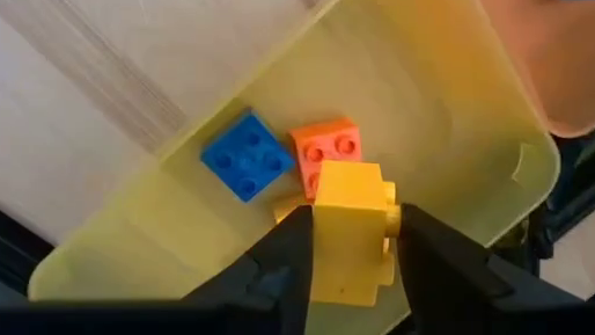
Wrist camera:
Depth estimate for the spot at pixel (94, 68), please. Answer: 17.1 cm
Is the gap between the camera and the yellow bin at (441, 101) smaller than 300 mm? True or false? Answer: true
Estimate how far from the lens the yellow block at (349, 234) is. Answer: 9.8 cm
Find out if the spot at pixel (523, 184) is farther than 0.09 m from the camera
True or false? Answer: true
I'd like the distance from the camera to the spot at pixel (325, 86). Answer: 19.1 cm
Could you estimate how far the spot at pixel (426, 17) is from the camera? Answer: 15.7 cm
